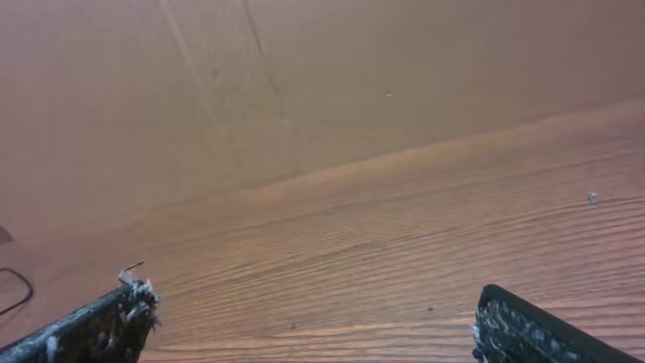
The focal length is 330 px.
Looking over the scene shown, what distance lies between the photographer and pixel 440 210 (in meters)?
0.42

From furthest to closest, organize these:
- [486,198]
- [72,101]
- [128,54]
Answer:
[72,101], [128,54], [486,198]

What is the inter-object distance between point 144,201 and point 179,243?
25.4cm

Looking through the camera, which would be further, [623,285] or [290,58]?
[290,58]

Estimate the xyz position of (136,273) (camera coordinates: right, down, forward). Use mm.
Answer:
(-290, 149, 514)

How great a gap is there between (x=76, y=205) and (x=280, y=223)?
23.01 inches

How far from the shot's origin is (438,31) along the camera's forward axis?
1.717 feet

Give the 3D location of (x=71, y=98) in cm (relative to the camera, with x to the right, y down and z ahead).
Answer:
(-50.3, -16.5, 65.5)

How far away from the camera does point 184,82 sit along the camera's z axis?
612 mm

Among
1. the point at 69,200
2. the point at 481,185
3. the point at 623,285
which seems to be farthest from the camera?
the point at 69,200

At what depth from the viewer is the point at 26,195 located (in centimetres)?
78.2

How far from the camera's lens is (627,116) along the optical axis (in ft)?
1.56

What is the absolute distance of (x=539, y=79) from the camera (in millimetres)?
536

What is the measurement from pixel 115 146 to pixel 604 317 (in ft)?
2.65

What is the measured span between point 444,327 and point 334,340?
98 mm

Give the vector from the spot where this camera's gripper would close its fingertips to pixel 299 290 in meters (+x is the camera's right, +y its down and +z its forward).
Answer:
(-0.022, 0.090, 0.272)

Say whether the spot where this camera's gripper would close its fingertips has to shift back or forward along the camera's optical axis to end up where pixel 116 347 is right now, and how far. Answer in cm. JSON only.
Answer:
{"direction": "back", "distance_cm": 1.7}

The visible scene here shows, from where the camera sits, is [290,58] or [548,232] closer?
[548,232]

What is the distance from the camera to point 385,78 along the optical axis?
0.56 meters

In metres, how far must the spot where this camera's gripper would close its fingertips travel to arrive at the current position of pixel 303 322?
0.26

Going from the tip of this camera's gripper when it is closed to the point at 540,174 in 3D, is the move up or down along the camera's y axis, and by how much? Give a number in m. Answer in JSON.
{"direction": "up", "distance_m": 0.041}

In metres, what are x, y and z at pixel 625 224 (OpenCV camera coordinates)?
(0.293, 0.043, 0.310)

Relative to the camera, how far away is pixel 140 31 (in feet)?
1.91

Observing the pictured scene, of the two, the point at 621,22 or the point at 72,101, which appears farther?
the point at 72,101

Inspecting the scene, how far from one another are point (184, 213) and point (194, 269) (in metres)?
0.23

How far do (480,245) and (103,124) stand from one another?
72.4 centimetres

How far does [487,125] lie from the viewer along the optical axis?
0.58 meters
